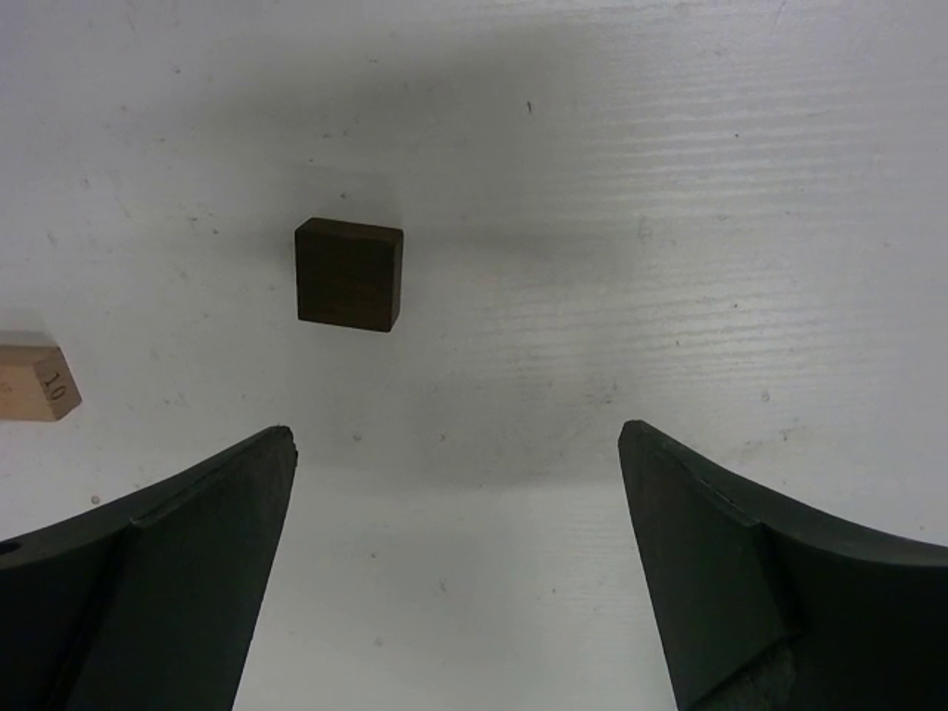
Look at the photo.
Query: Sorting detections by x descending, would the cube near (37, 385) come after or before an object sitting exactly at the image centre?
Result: after
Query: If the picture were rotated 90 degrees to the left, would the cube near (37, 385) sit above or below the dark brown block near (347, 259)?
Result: below
